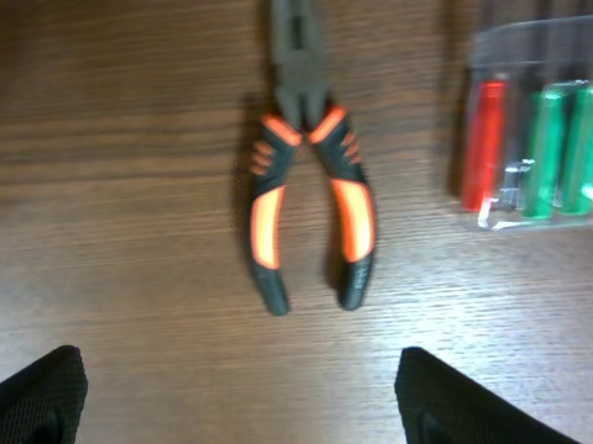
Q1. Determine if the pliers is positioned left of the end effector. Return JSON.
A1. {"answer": false}

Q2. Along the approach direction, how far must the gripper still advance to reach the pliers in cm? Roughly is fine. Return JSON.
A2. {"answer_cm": 9}

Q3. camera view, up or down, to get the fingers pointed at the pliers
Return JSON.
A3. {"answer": "up"}

